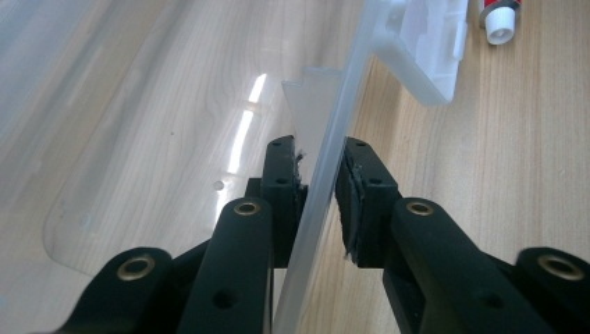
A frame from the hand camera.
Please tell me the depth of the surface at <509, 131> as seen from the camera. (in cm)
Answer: 17.0 centimetres
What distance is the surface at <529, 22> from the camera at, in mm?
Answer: 192 millimetres
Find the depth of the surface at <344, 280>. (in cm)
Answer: 15.6 centimetres
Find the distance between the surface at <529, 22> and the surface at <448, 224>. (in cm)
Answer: 19.9 centimetres
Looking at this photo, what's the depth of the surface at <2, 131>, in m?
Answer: 0.221 metres
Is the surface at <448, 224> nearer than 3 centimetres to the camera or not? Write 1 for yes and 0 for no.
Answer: 0
